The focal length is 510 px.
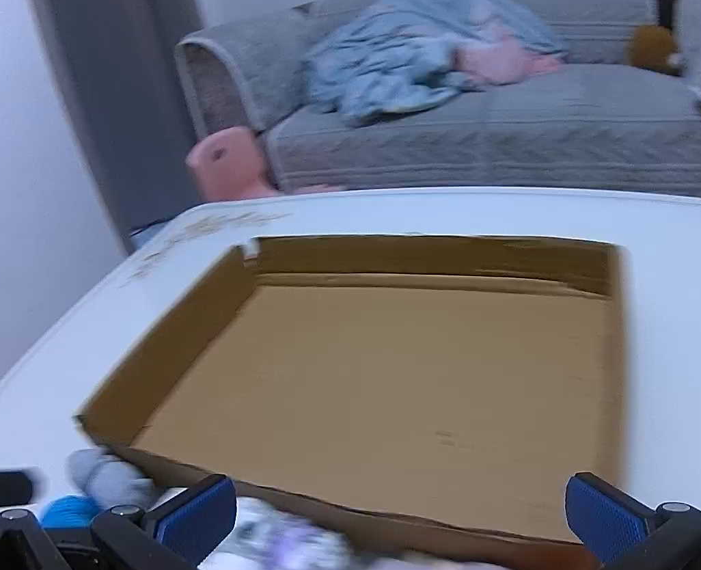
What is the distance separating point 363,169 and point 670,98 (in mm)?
803

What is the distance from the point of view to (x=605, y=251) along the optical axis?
12.82 inches

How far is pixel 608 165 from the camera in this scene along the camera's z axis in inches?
41.23

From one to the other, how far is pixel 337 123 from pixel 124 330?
3.222ft

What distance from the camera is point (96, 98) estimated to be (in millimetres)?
1994

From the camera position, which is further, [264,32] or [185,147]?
[185,147]

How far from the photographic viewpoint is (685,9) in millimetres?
1017

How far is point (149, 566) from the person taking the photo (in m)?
0.066

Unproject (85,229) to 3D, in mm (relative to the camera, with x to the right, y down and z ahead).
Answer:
(-828, -196, 1436)

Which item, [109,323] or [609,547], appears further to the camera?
[109,323]

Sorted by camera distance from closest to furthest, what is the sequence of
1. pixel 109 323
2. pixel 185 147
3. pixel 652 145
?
1. pixel 109 323
2. pixel 652 145
3. pixel 185 147

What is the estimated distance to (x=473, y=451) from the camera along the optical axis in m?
0.260

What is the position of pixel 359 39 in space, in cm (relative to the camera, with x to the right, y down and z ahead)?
(1.3, -74.0, 140.5)

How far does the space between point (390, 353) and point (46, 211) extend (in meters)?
1.359

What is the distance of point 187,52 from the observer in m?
1.306

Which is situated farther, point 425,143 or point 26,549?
point 425,143

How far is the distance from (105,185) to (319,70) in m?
0.762

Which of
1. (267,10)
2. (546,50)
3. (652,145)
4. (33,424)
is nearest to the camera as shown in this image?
(33,424)

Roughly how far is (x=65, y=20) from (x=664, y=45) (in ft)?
7.548

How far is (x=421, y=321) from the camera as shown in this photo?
371 mm

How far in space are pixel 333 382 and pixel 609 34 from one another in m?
1.540

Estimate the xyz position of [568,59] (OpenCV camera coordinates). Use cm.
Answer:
(66.1, -74.3, 139.8)

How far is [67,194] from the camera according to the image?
1.370 metres
